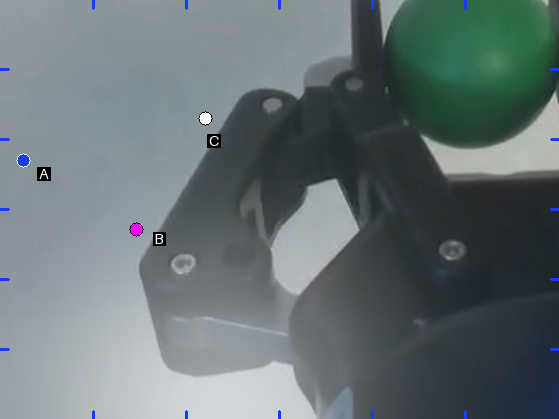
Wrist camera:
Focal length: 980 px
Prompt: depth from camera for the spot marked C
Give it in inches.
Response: 16.1

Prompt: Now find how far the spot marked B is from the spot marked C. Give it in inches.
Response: 2.9

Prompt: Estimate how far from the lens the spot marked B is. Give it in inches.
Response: 17.9

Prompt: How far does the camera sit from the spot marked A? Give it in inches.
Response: 16.9

